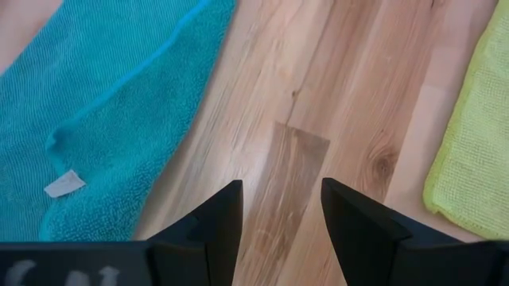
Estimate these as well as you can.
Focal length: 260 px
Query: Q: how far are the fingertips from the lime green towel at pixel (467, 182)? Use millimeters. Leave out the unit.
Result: 128
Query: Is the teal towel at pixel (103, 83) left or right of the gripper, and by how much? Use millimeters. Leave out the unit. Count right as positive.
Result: -131
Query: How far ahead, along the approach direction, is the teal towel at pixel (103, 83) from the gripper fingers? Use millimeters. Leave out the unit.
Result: 109
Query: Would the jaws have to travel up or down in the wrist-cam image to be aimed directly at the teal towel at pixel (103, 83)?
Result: up
